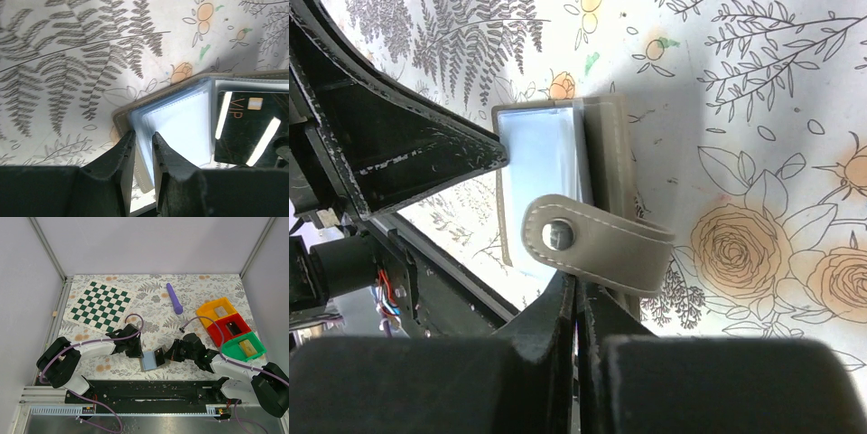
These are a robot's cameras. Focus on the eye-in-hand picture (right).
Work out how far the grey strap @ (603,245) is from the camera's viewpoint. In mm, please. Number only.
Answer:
129
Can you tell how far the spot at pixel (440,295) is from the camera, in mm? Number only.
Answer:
371
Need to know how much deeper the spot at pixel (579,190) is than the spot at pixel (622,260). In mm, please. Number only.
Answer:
53
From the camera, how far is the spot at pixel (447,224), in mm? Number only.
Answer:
328
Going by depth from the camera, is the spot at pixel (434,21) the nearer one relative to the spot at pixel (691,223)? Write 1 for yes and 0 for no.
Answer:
0
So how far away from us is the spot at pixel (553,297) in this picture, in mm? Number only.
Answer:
106
